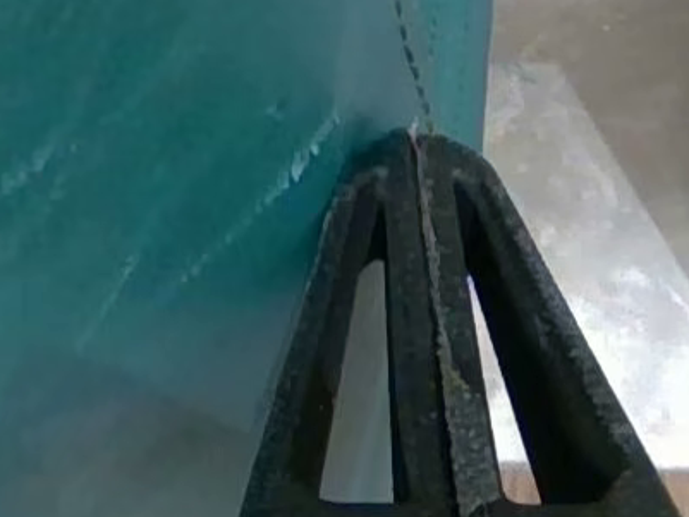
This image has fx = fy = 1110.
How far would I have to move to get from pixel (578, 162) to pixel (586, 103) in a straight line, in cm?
7.6
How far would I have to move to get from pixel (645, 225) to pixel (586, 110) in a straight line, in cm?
14.5
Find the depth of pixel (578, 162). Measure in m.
1.008
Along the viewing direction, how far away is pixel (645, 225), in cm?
95.7
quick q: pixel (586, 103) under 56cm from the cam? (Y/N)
N
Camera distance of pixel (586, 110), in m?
1.046
